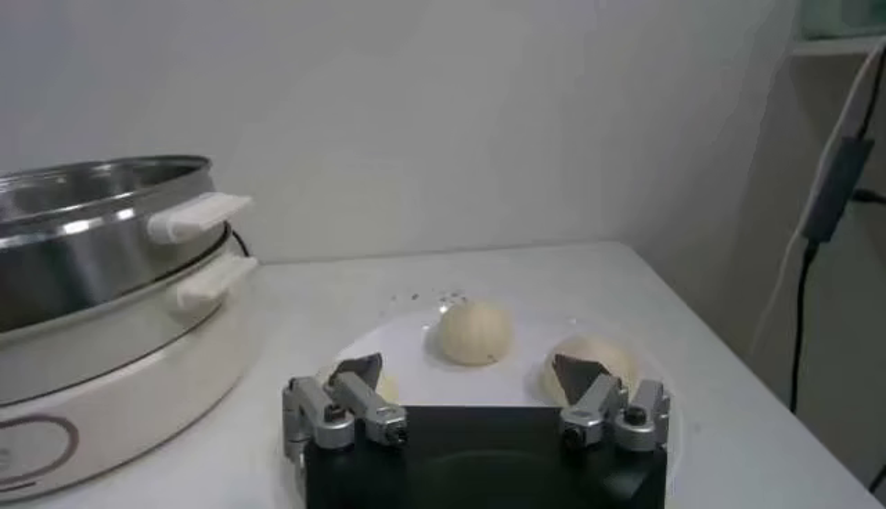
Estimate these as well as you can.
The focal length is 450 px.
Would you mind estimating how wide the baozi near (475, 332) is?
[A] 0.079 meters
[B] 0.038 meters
A
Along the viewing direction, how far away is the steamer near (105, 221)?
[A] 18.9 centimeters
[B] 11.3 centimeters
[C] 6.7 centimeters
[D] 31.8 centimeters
D
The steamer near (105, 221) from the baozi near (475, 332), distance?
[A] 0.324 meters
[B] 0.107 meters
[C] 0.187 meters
A
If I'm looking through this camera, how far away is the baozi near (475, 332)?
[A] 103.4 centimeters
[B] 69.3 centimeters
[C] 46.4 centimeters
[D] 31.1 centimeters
C
